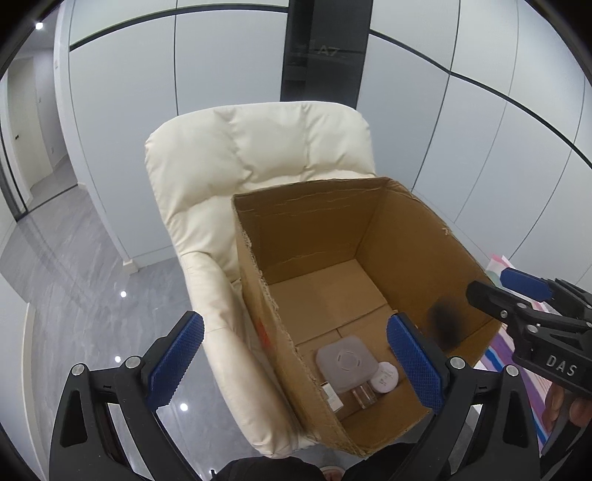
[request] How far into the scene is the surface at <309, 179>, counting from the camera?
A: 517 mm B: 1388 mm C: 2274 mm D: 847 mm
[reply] A
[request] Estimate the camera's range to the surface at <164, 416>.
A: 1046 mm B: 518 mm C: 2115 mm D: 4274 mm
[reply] B
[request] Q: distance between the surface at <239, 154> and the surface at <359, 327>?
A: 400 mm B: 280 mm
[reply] A
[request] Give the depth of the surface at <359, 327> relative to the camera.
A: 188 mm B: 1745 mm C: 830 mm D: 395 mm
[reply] D
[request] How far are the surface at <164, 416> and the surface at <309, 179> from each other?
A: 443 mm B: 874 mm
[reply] B
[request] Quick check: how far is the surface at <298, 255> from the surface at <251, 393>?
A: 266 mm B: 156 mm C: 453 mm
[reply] A
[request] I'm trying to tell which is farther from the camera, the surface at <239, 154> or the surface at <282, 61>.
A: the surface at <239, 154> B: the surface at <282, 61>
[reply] B
